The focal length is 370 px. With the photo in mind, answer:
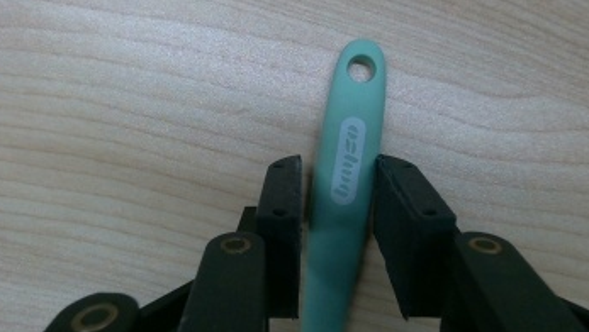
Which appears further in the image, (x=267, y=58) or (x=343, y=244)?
(x=267, y=58)

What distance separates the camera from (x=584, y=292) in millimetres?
110

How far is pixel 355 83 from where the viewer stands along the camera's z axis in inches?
4.11

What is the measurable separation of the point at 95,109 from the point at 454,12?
11.1 cm

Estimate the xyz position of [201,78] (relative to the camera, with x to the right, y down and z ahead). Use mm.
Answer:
(-28, -26, 112)

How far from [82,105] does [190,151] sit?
36 mm

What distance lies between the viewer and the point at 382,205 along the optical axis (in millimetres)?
87

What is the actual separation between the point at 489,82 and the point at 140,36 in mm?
106

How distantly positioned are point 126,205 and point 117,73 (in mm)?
40

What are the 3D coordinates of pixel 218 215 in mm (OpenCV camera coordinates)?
(-23, 15, 115)

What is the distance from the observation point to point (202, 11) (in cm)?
11.0

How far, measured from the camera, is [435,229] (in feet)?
0.23

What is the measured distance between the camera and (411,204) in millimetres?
73

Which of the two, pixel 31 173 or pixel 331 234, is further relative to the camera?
pixel 31 173

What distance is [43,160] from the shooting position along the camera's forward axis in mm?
116

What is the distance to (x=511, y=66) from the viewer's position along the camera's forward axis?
0.11m

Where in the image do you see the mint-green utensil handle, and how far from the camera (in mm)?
(343, 205), 88 mm
